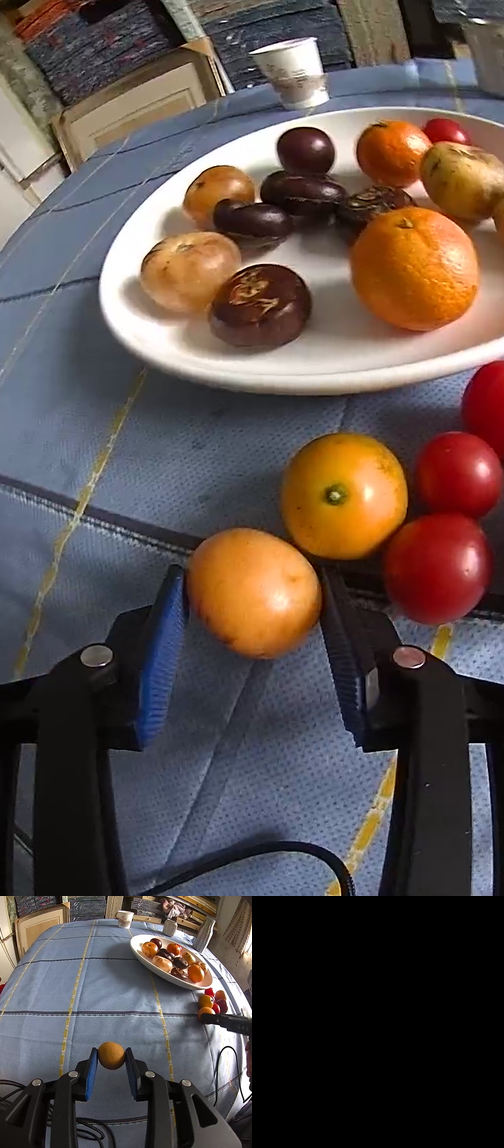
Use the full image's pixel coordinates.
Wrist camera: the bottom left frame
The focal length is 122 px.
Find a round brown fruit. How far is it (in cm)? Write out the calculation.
Pixel: (111, 1058)
Edges: (97, 1056), (124, 1056)
Size in the image = 124 - 97 = 27 px
Physical size ~ 2.5 cm
Depth = focal length * physical size / size in the image = 122 * 2.5 / 27 = 11.3 cm
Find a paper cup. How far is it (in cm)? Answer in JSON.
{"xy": [125, 919], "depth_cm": 37.8}
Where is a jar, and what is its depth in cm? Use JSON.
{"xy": [170, 927], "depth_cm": 39.0}
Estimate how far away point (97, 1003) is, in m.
0.20
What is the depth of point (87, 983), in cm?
22.5
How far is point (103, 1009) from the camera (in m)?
0.20
